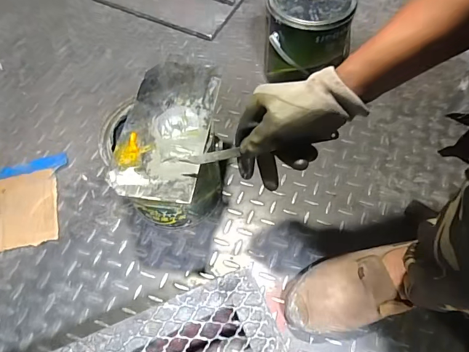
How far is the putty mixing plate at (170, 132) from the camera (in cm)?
50.0
